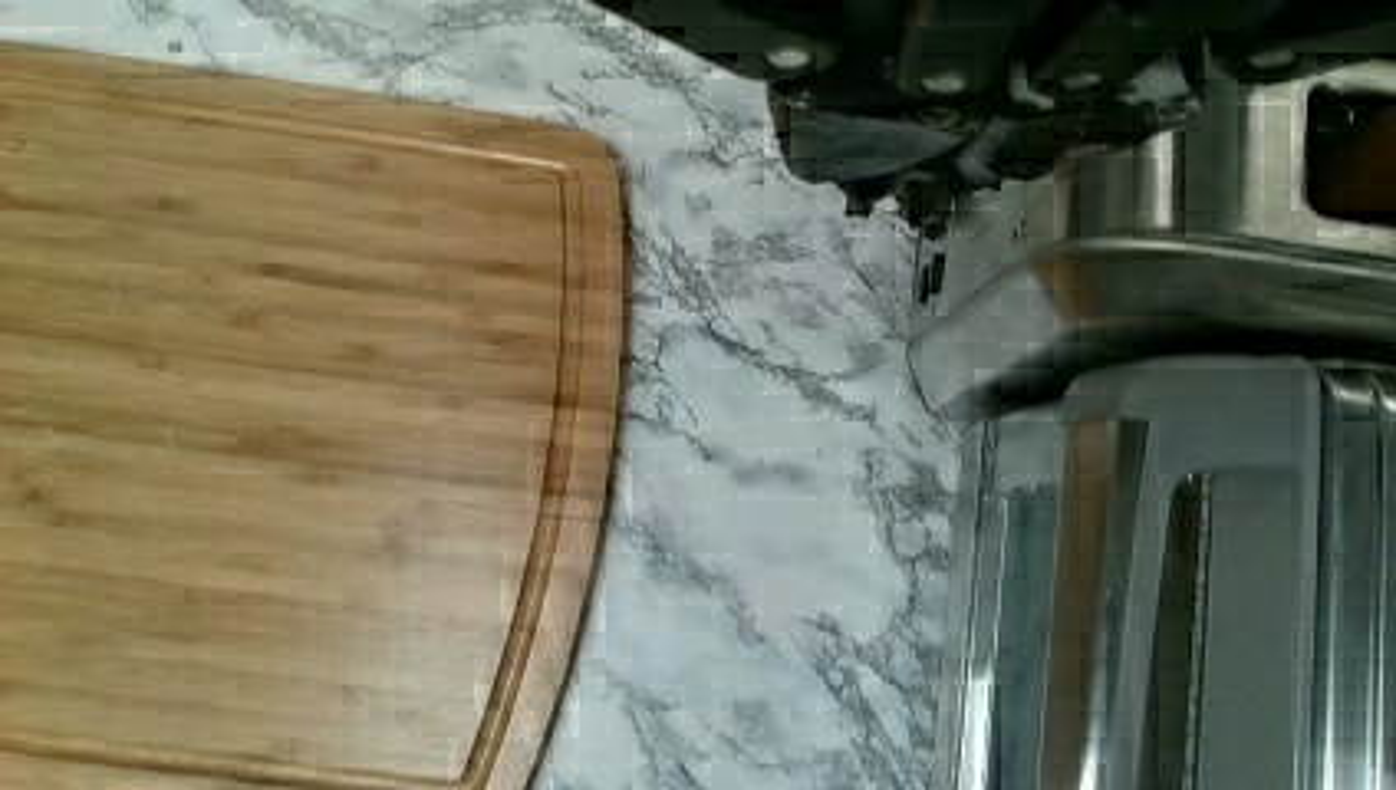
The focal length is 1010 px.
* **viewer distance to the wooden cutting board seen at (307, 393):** 41.3 cm.
